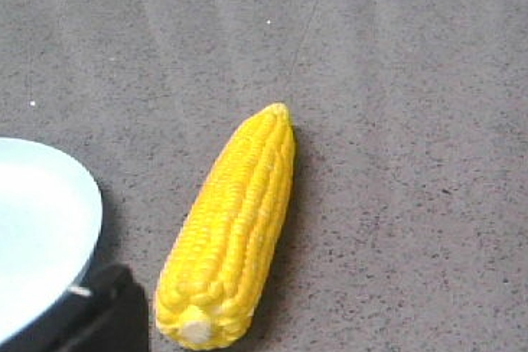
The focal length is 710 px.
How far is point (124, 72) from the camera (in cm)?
57.3
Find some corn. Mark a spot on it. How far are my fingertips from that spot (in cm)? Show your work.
Where the fingertips would meet: pixel (381, 311), depth ≈ 11.7 cm
Corn: pixel (215, 270), depth ≈ 32.3 cm
Forward = object depth − fingertip depth = 32.3 − 11.7 = 20.6 cm
Right of the fingertips ≈ -7.0 cm
Down from the fingertips ≈ 3.8 cm
Straight-line distance = √(forward² + right² + down²) = √(20.6² + (-7.0)² + 3.8²) = 22.1 cm
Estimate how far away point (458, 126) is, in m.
0.48
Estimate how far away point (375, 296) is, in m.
0.36
